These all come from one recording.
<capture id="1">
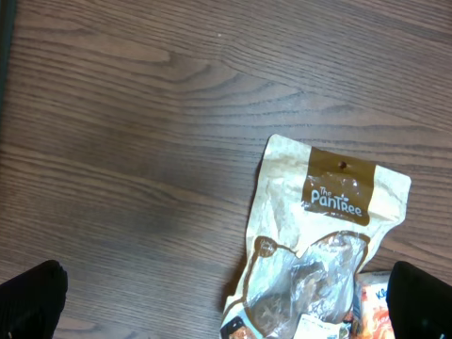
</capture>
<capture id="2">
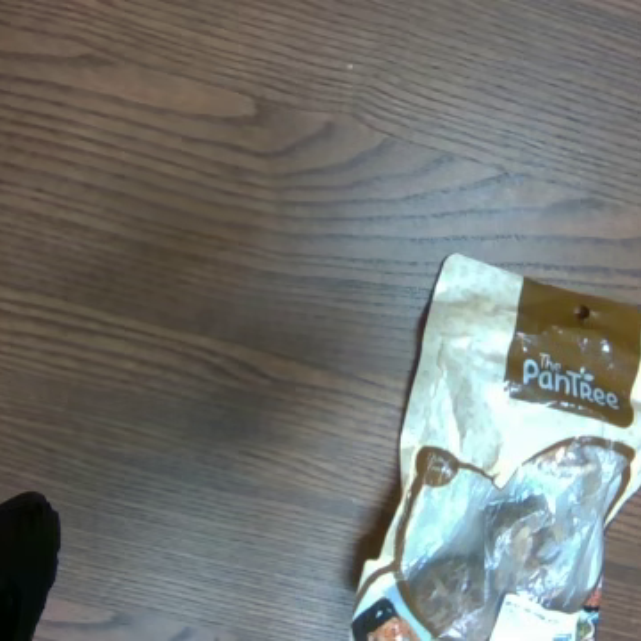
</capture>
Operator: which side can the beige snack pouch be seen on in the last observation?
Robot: right
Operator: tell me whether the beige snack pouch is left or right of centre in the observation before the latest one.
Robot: right
